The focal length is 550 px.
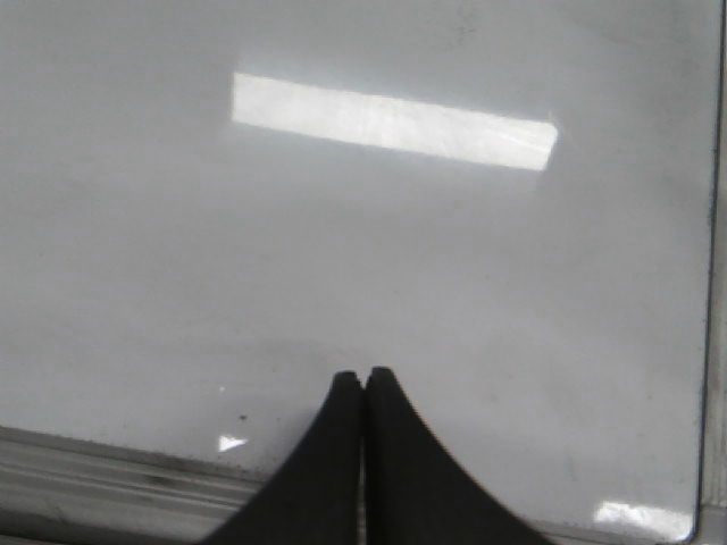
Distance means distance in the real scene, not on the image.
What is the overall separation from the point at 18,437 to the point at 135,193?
79 mm

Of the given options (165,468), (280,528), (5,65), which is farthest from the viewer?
(5,65)

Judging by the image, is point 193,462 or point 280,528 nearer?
point 280,528

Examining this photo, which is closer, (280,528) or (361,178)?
(280,528)

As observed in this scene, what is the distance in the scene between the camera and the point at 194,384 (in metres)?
0.17

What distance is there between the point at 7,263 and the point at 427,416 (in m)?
0.14

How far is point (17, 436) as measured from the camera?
0.537 ft

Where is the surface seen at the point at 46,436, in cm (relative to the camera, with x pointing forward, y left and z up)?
(16.5, 9.5, -5.2)

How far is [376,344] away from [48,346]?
0.328ft

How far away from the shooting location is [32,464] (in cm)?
16.1

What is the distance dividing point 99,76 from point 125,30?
0.066 feet

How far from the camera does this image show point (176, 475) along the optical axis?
166mm

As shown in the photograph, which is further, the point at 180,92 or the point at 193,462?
the point at 180,92

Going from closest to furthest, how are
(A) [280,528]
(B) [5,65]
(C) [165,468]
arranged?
(A) [280,528] → (C) [165,468] → (B) [5,65]

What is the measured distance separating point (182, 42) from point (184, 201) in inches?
2.44

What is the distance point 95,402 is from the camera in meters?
0.17

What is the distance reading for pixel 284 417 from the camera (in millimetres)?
173

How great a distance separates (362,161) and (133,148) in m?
0.07

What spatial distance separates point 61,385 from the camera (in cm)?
16.9

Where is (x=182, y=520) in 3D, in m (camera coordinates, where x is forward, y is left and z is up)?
(0.160, 0.053, -0.074)

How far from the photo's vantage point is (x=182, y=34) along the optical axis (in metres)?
0.20

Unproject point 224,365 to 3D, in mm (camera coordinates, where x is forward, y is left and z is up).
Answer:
(174, 45, -33)

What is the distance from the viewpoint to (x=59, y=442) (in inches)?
6.50
